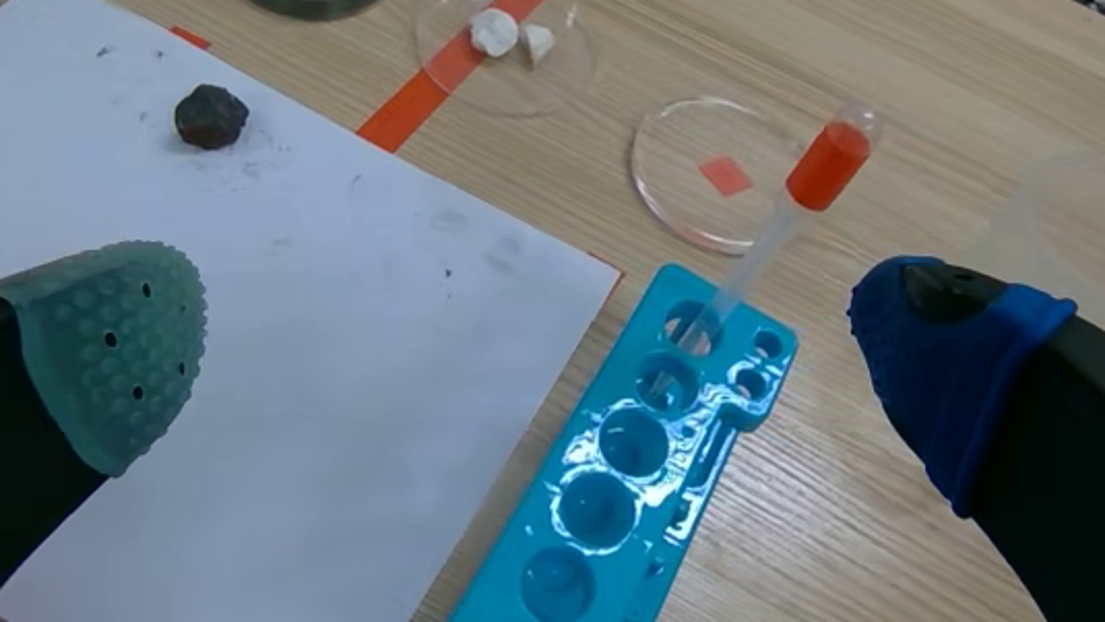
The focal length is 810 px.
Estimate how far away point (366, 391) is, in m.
0.297
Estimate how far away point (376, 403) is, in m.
0.295
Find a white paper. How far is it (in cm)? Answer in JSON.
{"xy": [397, 323], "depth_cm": 31.4}
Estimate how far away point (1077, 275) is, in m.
0.394
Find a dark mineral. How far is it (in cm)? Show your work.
Pixel: (209, 116)
Edge pixels: (197, 144), (221, 89)
Size in the image = √((221 - 197)² + (144 - 89)²) = 60 px
Real size ≈ 2.5 cm
Distance = focal length × real size / size in the image = 810 × 2.5 / 60 = 33.8 cm
